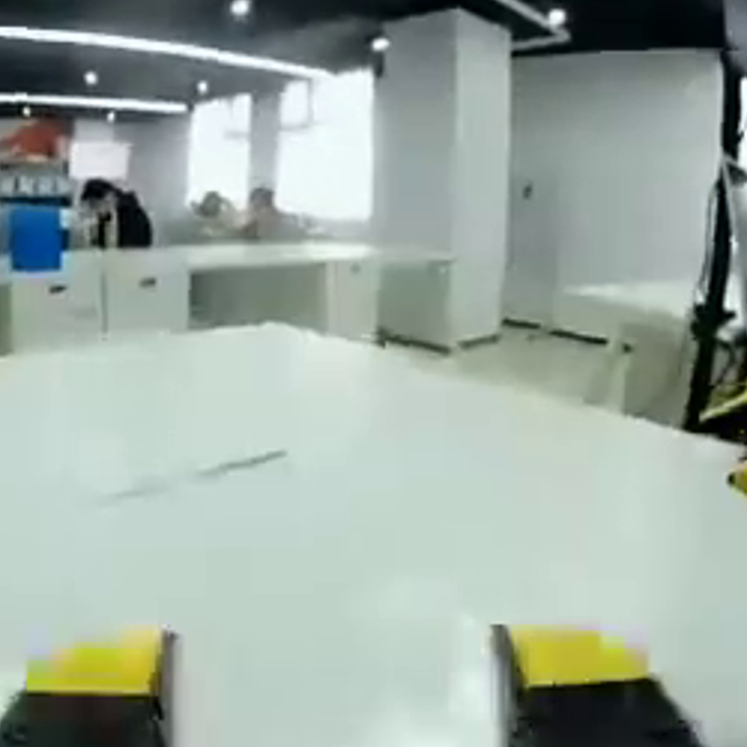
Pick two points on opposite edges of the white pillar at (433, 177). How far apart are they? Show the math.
Actual span ≈ 103.6 cm
Edges: (377, 177), (506, 177)
Apparent span = 506 − 377 = 129 px
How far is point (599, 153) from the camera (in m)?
4.62
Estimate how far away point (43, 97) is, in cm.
548.8
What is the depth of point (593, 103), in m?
4.63
